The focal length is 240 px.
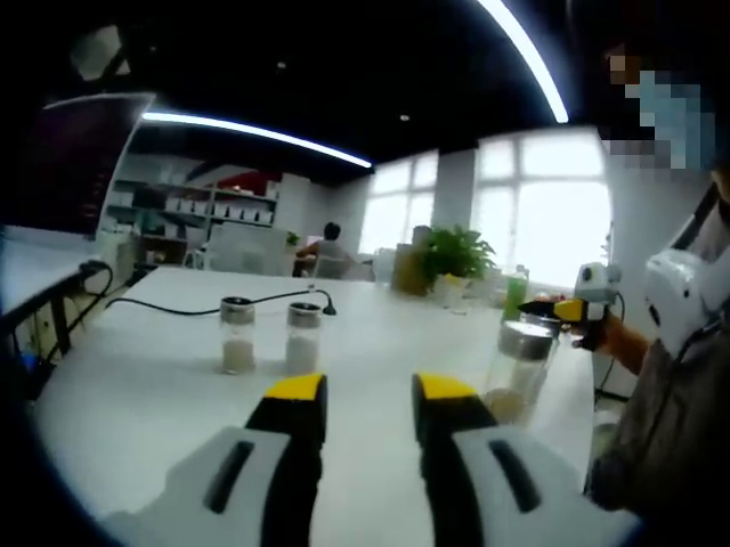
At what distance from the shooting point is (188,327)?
1.070 feet

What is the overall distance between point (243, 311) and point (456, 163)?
336.8 cm

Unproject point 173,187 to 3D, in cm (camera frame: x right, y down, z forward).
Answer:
(-389.1, -166.5, 335.3)

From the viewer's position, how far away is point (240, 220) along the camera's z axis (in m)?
4.286

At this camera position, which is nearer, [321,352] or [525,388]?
[525,388]

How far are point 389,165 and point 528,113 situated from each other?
2.677 metres

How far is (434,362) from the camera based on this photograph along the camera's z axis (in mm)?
393

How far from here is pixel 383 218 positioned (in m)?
4.113

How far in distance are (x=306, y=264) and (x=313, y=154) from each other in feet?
9.918

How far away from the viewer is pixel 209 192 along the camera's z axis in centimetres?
384.8

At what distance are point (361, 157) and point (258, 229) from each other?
129.25 inches

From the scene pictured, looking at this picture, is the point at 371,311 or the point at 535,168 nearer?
the point at 371,311

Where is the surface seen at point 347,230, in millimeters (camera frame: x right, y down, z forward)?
(-454, -839, 4932)

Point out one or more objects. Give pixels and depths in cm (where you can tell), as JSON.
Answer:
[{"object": "white table", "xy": [148, 398]}, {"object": "seasoning bottle", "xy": [520, 369], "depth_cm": 16.9}]

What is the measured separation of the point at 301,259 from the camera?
3001mm

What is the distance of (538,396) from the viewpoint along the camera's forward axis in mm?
266

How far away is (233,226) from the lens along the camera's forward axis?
52.47 inches

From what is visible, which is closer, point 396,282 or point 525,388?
point 525,388
